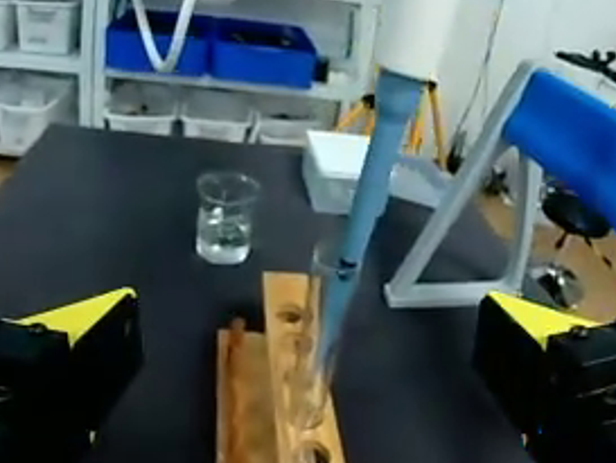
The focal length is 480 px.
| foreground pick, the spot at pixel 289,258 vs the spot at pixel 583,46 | The spot at pixel 289,258 |
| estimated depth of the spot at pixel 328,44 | 7.6 feet |
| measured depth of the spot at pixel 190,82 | 5.9 feet |
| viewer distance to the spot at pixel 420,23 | 0.4 feet |
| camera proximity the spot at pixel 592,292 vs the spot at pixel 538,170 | The spot at pixel 538,170 |
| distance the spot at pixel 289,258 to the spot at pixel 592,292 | 6.2 feet |
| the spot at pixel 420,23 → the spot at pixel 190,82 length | 6.0 feet |
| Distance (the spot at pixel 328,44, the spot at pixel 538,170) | 6.9 feet |
